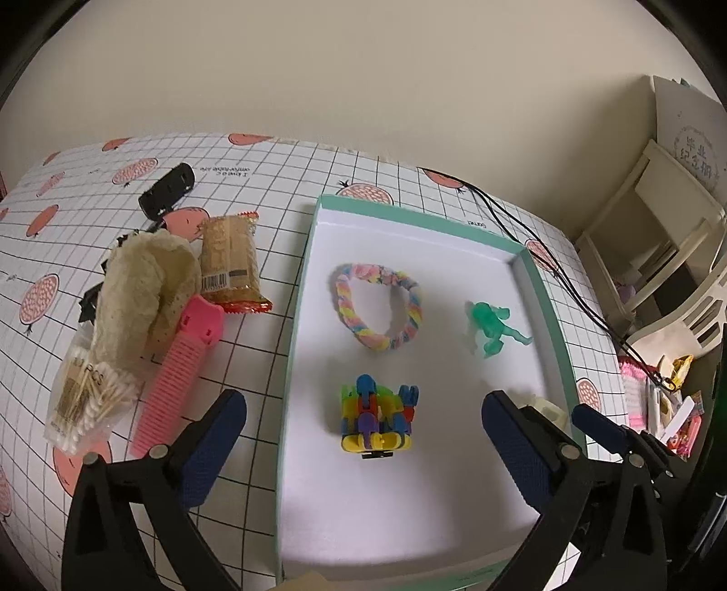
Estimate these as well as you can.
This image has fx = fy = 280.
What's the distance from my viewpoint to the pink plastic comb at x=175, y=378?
13.0 centimetres
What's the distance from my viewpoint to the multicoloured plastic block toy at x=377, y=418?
13.5 centimetres
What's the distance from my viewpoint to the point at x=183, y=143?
29.6 centimetres
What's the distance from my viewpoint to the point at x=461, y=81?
28.1 centimetres
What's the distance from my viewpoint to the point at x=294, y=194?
27.0 centimetres
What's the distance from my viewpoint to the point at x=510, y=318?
24.3 centimetres
